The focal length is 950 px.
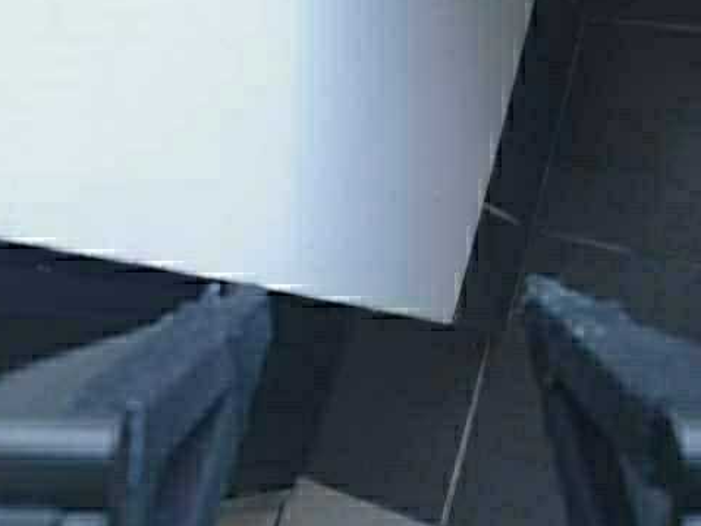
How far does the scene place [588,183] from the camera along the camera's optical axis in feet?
3.852

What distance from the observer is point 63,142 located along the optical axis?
52.1cm

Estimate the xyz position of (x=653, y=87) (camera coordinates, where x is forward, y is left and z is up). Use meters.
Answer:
(1.146, -0.377, 0.220)

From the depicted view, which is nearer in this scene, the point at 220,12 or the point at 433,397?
the point at 220,12

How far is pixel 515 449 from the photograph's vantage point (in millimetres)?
1186

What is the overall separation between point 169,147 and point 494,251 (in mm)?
688

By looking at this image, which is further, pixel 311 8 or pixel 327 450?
pixel 327 450

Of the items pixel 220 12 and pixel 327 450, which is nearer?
pixel 220 12

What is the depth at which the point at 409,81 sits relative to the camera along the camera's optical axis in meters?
0.824

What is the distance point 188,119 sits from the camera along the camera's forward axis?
0.599 m

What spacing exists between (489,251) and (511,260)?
0.036 metres

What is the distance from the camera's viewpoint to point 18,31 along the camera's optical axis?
0.477 metres

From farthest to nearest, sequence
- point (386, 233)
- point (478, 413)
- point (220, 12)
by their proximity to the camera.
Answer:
point (478, 413) > point (386, 233) > point (220, 12)

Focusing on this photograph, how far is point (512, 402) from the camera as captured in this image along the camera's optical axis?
47.04 inches

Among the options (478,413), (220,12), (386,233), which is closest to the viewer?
(220,12)

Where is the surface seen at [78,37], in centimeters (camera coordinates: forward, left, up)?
(50.8, 14.4, 12.0)

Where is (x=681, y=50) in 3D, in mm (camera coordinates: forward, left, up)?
(1132, -408, 264)

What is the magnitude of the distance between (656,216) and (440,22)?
0.439 metres

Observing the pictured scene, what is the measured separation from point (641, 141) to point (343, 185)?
1.718 ft

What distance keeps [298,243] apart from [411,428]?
0.579 m

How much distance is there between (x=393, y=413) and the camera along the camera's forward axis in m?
1.281

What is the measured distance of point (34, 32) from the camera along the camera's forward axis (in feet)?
1.591

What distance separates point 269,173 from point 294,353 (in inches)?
24.57
